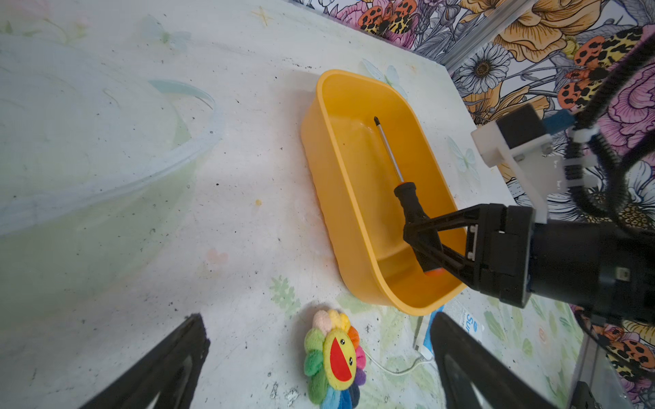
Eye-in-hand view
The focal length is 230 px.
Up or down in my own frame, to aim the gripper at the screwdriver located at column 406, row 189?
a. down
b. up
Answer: a
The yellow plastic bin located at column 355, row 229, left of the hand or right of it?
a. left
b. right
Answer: b
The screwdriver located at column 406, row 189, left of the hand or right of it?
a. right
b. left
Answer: a
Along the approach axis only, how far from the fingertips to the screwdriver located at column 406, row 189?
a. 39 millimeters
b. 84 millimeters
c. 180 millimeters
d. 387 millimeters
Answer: c
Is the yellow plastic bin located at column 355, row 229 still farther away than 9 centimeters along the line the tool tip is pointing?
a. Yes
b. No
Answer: a
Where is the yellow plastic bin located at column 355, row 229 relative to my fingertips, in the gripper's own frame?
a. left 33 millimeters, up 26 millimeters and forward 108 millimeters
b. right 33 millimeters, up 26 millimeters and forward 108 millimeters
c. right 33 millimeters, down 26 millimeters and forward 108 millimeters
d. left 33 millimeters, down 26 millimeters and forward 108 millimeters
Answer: c
